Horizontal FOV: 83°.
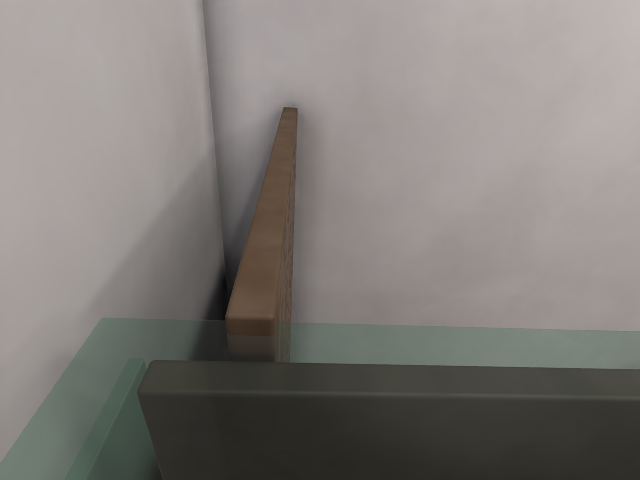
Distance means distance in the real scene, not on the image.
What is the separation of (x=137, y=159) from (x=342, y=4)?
0.29m

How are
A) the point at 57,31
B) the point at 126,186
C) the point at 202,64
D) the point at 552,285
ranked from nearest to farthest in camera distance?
the point at 57,31 → the point at 126,186 → the point at 202,64 → the point at 552,285

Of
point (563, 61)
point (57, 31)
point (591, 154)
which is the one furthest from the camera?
point (591, 154)

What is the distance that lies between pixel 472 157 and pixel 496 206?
9.0 cm

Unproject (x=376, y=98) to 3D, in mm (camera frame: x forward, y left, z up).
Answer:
(447, -70, 174)

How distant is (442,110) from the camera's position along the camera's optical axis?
1.498 feet

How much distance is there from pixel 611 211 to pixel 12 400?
0.69 meters

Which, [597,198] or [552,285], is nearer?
[597,198]

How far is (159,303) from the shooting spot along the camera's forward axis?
0.30 meters

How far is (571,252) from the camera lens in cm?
57.5

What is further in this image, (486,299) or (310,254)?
(486,299)

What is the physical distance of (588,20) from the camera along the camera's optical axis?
410mm

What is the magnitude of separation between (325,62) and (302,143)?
0.327 feet

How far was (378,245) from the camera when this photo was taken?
1.828 feet

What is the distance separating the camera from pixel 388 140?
47.4 cm

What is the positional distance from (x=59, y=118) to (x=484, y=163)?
47.7 cm

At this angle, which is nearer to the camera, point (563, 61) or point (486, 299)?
point (563, 61)

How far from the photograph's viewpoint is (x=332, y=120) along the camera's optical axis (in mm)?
459

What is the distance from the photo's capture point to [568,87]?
1.466ft

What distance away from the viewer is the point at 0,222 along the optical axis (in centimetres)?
13.8

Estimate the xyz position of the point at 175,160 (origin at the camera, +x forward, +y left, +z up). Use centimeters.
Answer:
(32.7, 13.0, 7.2)

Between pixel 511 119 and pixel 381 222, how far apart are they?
0.21 metres

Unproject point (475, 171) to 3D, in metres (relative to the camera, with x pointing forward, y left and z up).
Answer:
(0.500, -0.214, 0.094)
